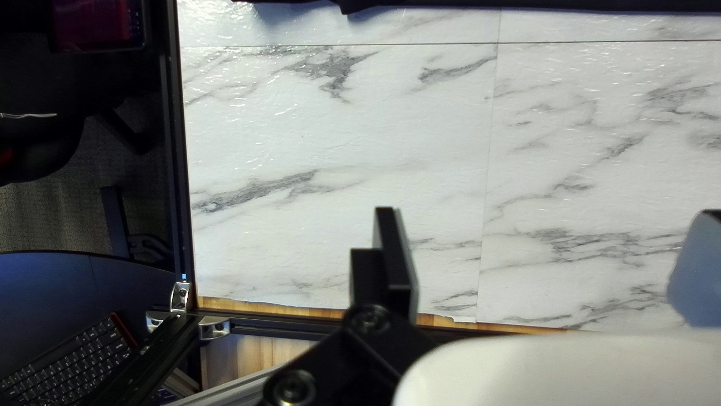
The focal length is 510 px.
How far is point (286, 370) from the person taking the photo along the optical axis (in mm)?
97

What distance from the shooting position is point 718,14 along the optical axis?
455 mm

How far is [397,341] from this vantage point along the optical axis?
0.327ft

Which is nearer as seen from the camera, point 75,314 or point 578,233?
point 578,233

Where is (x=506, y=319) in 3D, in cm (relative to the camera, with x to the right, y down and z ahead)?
(14.9, 12.0, 53.4)

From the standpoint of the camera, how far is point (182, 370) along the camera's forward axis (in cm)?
58.7

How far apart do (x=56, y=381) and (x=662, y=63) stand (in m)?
0.959

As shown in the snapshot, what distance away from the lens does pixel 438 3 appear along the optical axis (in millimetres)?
469

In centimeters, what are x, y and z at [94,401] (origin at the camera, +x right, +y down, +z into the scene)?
(-21.5, 16.0, 39.6)

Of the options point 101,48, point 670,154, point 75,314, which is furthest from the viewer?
point 75,314

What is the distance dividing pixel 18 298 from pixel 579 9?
90.3 cm

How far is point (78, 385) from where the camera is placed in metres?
0.826

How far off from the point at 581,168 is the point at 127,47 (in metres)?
0.463

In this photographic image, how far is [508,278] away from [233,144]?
12.22 inches

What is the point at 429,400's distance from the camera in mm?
72

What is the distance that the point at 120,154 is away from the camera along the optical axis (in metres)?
1.454

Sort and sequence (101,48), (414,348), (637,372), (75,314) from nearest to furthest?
1. (637,372)
2. (414,348)
3. (101,48)
4. (75,314)

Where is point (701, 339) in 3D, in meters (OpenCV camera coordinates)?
(0.053, 0.021, 0.083)

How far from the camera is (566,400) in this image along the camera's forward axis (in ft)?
0.233

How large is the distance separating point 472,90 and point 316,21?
0.160 metres

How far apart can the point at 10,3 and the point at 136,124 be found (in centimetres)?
60.4

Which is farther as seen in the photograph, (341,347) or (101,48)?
(101,48)

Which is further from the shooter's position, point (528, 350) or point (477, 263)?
point (477, 263)
